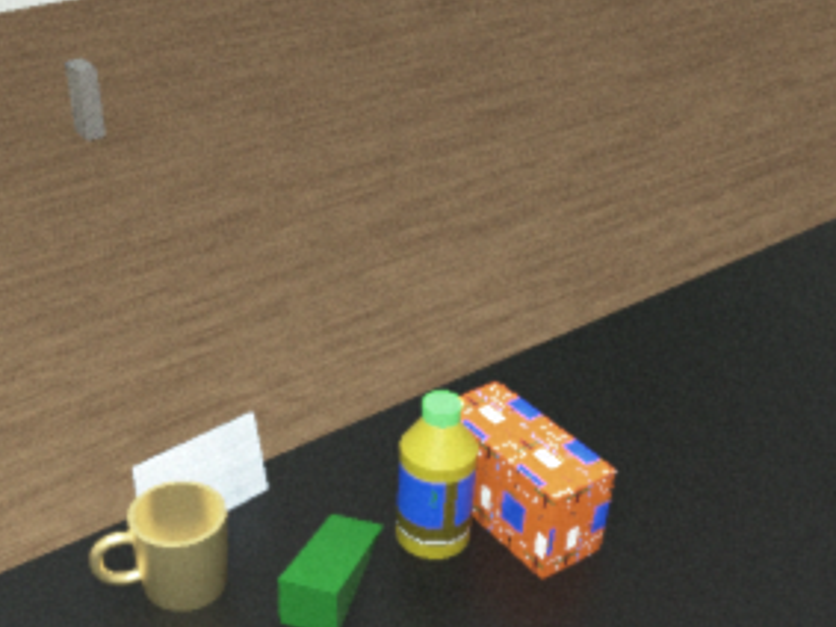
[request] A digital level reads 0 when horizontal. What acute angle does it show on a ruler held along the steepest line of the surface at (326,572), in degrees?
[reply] 20
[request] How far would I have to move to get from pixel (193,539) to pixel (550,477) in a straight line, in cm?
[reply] 28.0
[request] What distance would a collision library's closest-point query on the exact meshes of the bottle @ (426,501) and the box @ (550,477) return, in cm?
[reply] 1.0
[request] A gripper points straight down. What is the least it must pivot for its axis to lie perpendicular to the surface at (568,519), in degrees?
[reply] 90
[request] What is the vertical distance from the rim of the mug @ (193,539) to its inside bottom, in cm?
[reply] 7.1
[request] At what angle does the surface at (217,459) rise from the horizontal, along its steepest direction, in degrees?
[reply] 77
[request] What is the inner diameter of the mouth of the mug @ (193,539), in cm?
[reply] 6.7
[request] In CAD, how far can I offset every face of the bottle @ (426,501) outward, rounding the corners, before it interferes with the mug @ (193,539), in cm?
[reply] 14.3
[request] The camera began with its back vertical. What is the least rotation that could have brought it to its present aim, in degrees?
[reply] 32
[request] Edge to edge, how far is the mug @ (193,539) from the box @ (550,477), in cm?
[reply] 20.6
